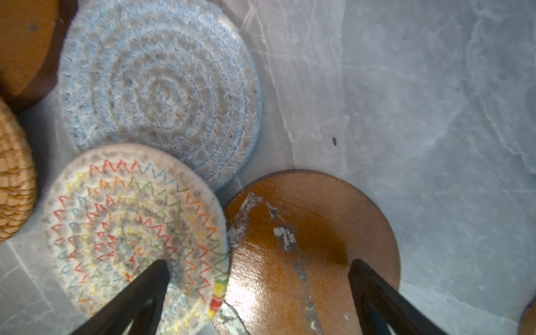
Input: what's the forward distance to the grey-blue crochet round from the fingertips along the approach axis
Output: 4 centimeters.
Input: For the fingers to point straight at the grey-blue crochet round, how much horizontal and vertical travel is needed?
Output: 5 centimeters to the left, 8 centimeters up.
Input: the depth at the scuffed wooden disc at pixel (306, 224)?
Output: 10 centimeters.
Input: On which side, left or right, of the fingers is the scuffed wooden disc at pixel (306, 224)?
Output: Right.
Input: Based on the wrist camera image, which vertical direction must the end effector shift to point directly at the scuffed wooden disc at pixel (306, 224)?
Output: Up.
